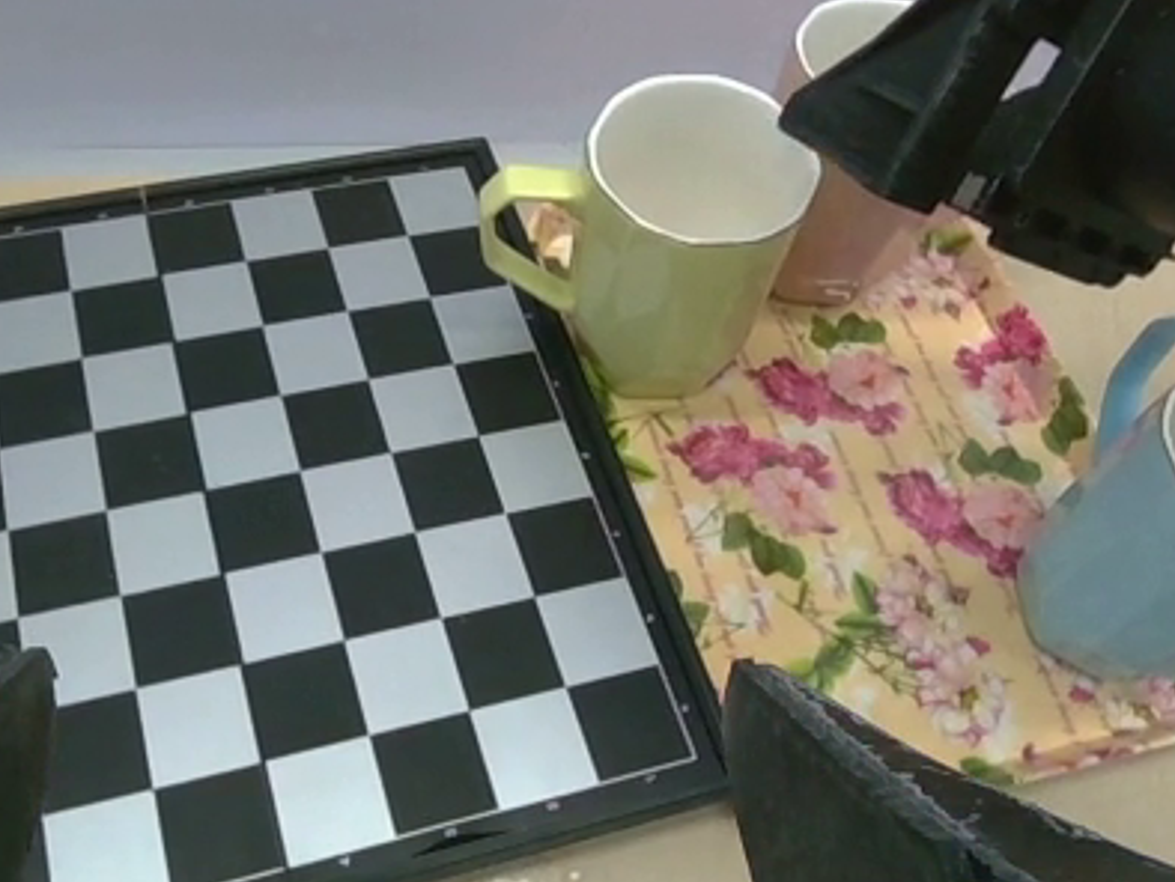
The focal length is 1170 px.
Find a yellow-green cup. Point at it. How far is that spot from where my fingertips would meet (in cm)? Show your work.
Where the fingertips would meet: at (387, 687), depth ≈ 14.8 cm
Yellow-green cup: at (687, 201), depth ≈ 44.5 cm
Forward = object depth - fingertip depth = 44.5 - 14.8 = 29.7 cm
Right of the fingertips ≈ 9.8 cm
Down from the fingertips ≈ -13.7 cm
Straight-line distance = √(forward² + right² + down²) = √(29.7² + 9.8² + (-13.7)²) = 34.1 cm
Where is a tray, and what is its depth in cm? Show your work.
Location: (845, 499)
Opposite edges: (792, 308), (1030, 778)
Apparent span = √((1030 - 792)² + (778 - 308)²) = 527 px
True span ≈ 22.0 cm
Depth = focal length · true span / apparent span = 1170 · 22.0 / 527 = 48.8 cm
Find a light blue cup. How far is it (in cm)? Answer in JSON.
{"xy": [1125, 606], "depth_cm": 39.4}
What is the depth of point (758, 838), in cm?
13.3
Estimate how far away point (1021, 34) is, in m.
0.294
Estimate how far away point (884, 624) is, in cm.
44.8
